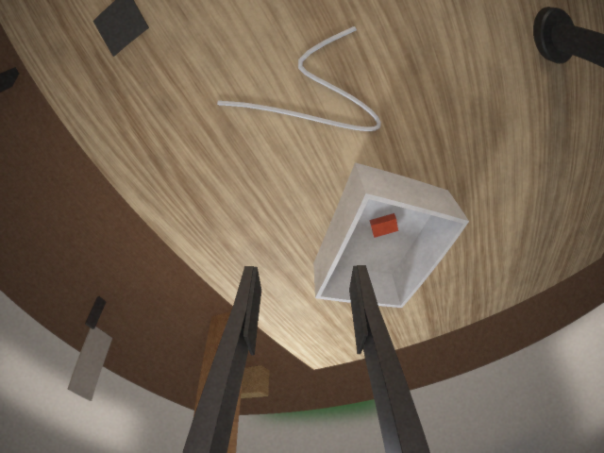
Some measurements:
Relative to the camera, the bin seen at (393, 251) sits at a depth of 0.513 m.
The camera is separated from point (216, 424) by 0.075 m.
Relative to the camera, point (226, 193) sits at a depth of 0.431 m.
